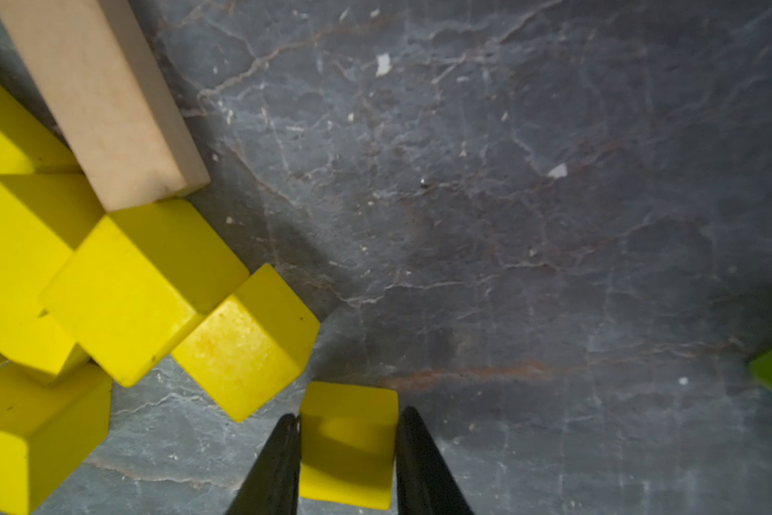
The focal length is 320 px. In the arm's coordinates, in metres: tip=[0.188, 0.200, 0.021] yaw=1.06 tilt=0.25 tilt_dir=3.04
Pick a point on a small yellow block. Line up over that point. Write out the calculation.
Small yellow block: pixel (347, 444)
Spot straight below the gripper: (346, 438)
Error right in the image ≈ 0.001 m
Error up in the image ≈ 0.000 m
Image right, in the arm's axes = (cos(yaw), sin(yaw)) = (cos(1.06), sin(1.06)) = (0.489, 0.872)
Image up, in the arm's axes = (-sin(yaw), cos(yaw)) = (-0.872, 0.489)
Move = error right · image right + error up · image up = 0.001 · (0.489, 0.872) + 0.000 · (-0.872, 0.489) = (0.000, 0.001) m
Target = tip + move = (0.188, 0.200) + (0.000, 0.001) = (0.188, 0.201) m
Length of the move = √(0.000² + 0.001²) = 0.001 m
Lined up already (within 0.02 m)? 0.001 < 0.02, so yes
